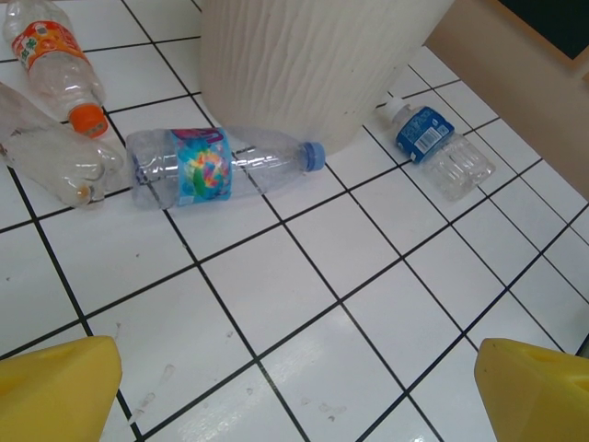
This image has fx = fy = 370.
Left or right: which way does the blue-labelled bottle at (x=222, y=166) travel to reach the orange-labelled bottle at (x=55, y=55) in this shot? left
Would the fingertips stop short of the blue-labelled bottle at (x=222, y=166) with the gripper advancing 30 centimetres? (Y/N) N
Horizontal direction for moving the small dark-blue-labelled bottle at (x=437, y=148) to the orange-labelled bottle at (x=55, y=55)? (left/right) left
